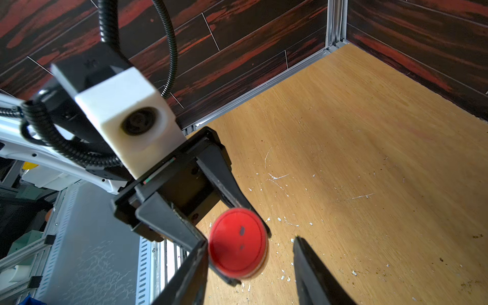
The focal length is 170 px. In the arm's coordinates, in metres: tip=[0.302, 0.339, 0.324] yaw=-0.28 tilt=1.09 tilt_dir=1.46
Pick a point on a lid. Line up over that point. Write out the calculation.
Lid: pixel (237, 243)
Where the gripper would land: (248, 248)
Offset right in the image ≈ -0.005 m
Offset up in the image ≈ 0.002 m
Image right, in the arm's axes = (cos(yaw), sin(yaw)) = (cos(-0.28), sin(-0.28)) = (0.961, -0.276)
Image up, in the arm's axes = (-sin(yaw), cos(yaw)) = (0.276, 0.961)
Move = offset right × image right + offset up × image up = -0.005 × (0.961, -0.276) + 0.002 × (0.276, 0.961) = (-0.004, 0.003) m
Target = tip + move = (0.302, 0.339) + (-0.004, 0.003) = (0.298, 0.342) m
Distance to move = √((-0.004)² + 0.003²) = 0.005 m
Lined up before the move (within 0.02 m)? 0.005 < 0.02, so yes
